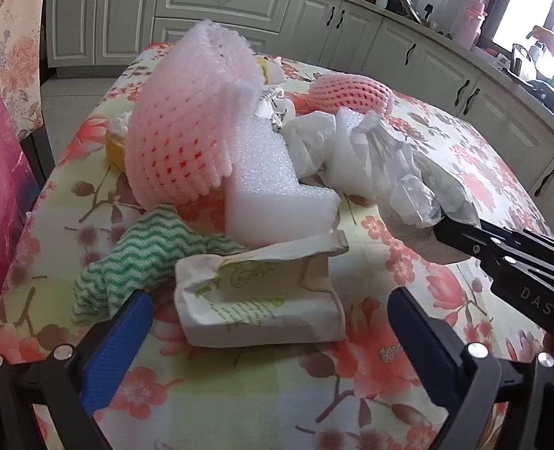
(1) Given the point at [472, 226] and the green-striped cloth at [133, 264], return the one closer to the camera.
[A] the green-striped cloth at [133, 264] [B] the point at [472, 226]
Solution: [A]
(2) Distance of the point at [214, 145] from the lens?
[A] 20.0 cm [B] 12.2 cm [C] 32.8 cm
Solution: [B]
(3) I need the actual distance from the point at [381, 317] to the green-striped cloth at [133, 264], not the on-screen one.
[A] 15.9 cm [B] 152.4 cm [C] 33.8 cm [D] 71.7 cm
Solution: [A]
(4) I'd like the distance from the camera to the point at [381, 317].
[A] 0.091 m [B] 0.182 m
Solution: [B]
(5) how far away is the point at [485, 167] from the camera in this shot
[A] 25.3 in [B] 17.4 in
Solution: [B]
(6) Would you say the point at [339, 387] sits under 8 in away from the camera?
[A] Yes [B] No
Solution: [A]
